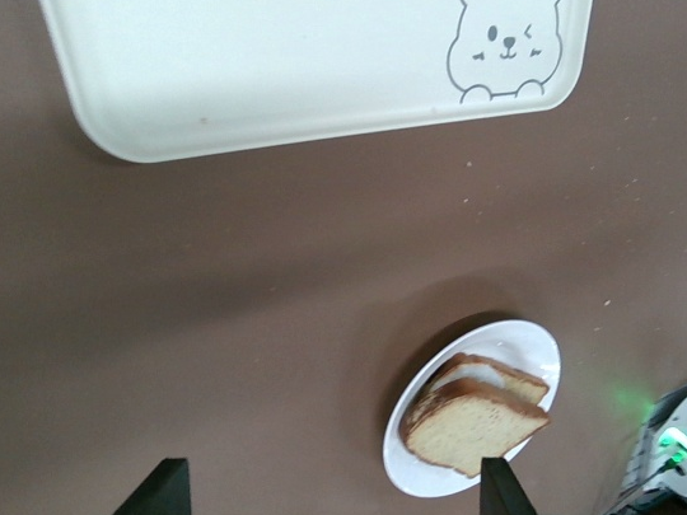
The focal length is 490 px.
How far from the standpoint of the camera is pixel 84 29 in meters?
0.28

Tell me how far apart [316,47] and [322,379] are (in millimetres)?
269

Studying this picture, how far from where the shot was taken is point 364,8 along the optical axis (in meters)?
0.33

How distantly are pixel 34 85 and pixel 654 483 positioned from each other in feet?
3.36

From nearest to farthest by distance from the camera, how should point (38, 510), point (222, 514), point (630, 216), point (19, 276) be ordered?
1. point (19, 276)
2. point (38, 510)
3. point (222, 514)
4. point (630, 216)

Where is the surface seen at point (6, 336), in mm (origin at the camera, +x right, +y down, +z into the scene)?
(-211, 50, 315)

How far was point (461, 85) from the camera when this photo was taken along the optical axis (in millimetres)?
382

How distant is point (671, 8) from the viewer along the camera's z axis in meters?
0.44

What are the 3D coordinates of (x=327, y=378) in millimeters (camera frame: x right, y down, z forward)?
(-14, 109, 439)

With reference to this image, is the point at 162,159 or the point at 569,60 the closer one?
the point at 162,159

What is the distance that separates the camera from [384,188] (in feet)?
1.28

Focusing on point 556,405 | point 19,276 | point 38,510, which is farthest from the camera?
point 556,405

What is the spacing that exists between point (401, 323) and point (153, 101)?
0.27 m

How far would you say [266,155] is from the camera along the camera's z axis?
0.34 m

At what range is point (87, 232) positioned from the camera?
313mm

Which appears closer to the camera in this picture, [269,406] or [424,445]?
[269,406]

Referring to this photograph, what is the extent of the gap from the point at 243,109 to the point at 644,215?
46.4 centimetres

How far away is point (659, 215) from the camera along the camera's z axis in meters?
0.56

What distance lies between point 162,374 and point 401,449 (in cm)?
24.9

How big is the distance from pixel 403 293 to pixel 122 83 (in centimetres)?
26.7

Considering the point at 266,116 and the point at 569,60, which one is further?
the point at 569,60

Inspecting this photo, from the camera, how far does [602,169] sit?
19.12 inches

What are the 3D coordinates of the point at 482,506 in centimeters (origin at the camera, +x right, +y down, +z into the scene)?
(4.1, 7.4, 14.0)
